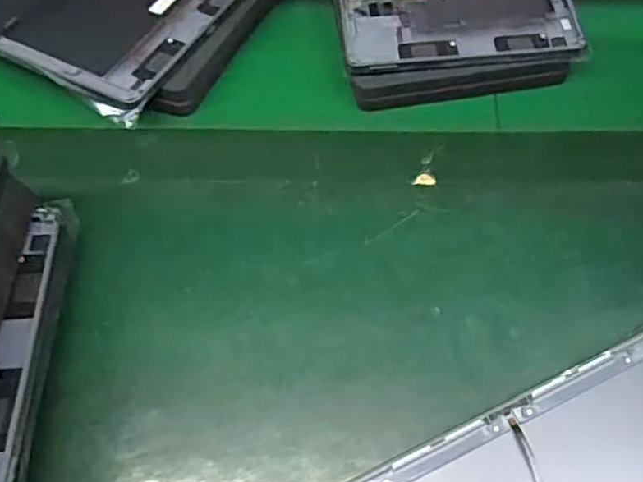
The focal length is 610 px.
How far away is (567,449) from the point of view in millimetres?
291

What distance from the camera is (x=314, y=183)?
0.399 m

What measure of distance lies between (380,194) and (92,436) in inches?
8.34

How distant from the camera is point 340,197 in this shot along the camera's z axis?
0.391 metres

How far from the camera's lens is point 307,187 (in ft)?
1.302

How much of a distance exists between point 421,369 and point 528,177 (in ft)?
0.486

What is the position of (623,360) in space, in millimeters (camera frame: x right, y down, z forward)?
(163, 65, 308)

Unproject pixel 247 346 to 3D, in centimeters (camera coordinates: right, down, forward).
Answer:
(-4.0, 6.0, 35.1)

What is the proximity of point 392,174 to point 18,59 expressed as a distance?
27.5 cm

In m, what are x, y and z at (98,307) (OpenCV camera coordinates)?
(-0.126, 0.039, 0.374)

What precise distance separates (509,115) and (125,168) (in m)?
0.264

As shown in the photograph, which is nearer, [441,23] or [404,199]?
[404,199]

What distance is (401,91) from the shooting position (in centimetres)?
42.6

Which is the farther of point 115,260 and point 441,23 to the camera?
point 441,23

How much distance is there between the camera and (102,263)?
0.387m

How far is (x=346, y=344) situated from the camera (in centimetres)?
34.3

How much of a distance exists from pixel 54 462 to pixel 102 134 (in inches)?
8.50

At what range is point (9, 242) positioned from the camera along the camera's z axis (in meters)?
0.358

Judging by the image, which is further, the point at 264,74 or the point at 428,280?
the point at 264,74

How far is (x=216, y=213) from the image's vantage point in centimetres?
39.5

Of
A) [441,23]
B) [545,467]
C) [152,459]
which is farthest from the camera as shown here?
[441,23]

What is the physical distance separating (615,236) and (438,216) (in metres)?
0.113

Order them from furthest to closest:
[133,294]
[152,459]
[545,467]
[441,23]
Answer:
1. [441,23]
2. [133,294]
3. [152,459]
4. [545,467]
